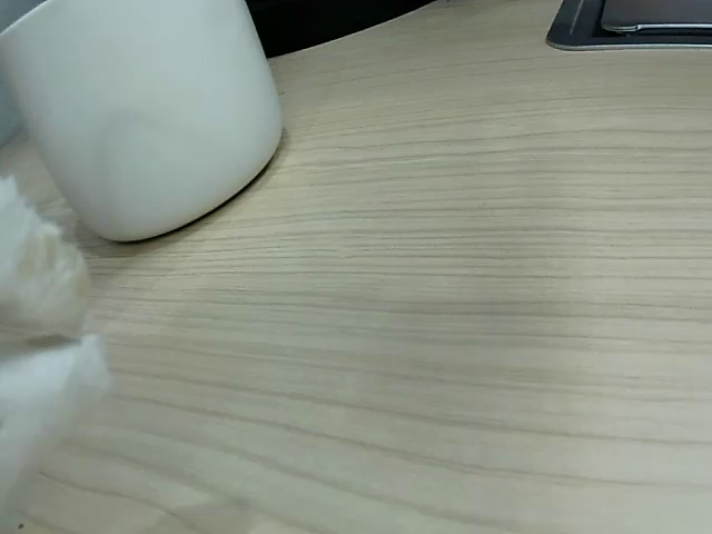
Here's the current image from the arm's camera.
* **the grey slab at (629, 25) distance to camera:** 8.3 in
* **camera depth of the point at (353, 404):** 4.6 in
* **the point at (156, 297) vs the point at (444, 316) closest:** the point at (444, 316)
